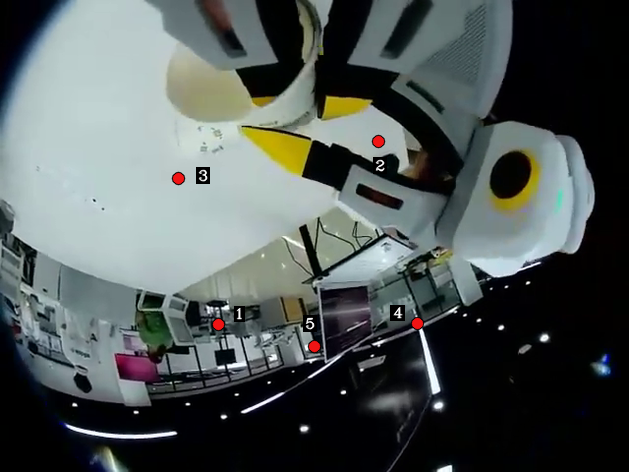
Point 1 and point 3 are 193.7 in apart.
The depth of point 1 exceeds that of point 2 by 144.3 in.
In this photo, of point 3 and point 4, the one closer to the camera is point 3.
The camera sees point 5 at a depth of 205.3 in.
